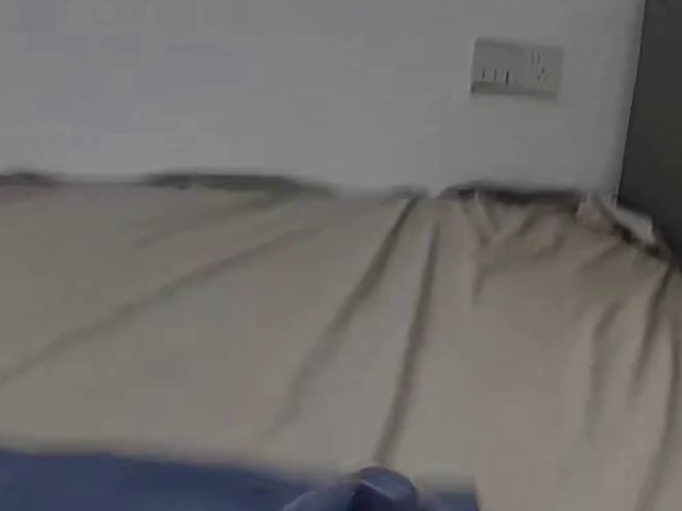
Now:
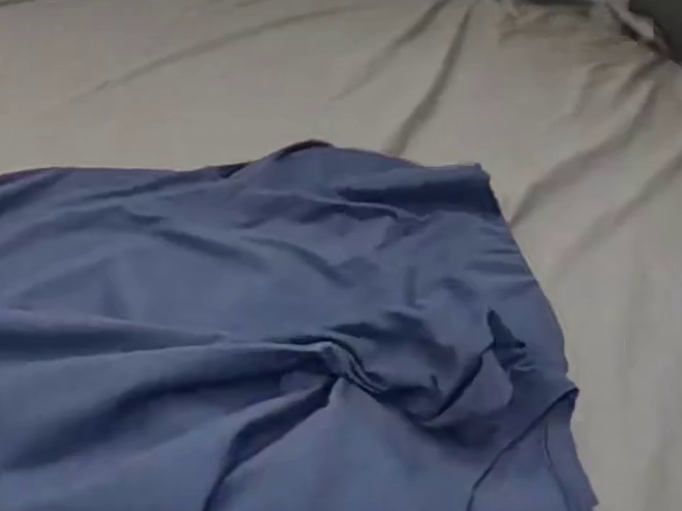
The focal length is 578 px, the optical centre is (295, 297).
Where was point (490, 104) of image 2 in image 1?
[470, 447]
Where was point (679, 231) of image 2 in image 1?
out of view
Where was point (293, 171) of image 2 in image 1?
out of view
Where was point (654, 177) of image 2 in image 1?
out of view
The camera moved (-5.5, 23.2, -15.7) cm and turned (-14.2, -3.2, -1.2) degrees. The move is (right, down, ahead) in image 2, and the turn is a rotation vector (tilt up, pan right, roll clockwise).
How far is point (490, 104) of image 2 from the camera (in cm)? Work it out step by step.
Same point in image 1: (470, 447)
Lens distortion: too large to triangulate
Depth by eye ≈ 61.0 cm
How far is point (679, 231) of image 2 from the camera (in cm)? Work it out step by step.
Same point in image 1: out of view, so can't triangulate
Depth by eye ≈ 43.2 cm
